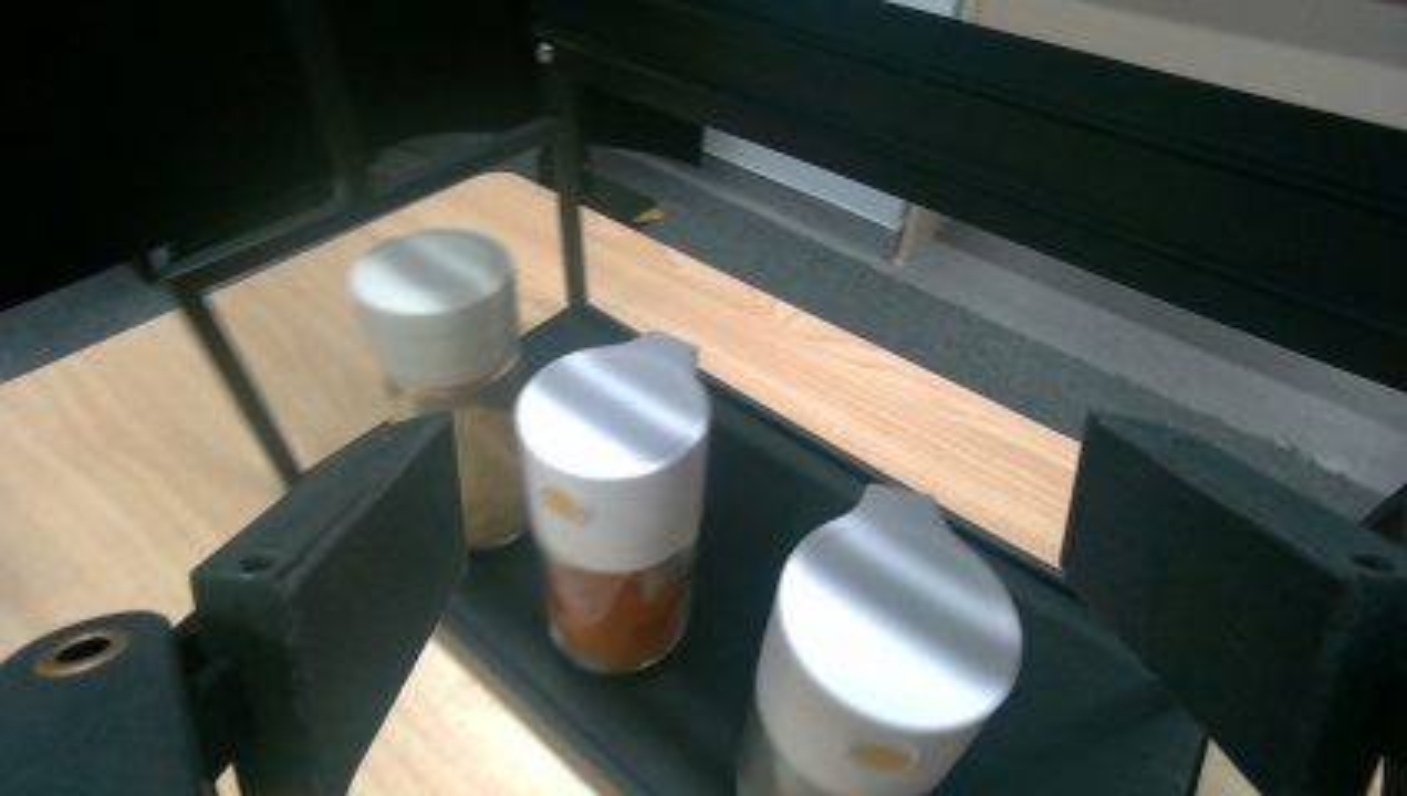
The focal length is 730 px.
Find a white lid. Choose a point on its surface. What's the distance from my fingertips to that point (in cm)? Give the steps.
Where the fingertips would meet: at (759, 441), depth ≈ 11.2 cm
White lid: at (433, 276), depth ≈ 26.0 cm
Forward = object depth - fingertip depth = 26.0 - 11.2 = 14.8 cm
Right of the fingertips ≈ -10.6 cm
Down from the fingertips ≈ -5.0 cm
Straight-line distance = √(forward² + right² + down²) = √(14.8² + (-10.6)² + (-5.0)²) = 18.9 cm
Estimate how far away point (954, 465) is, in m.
0.400
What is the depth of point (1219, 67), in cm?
116.3
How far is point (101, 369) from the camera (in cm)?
43.9
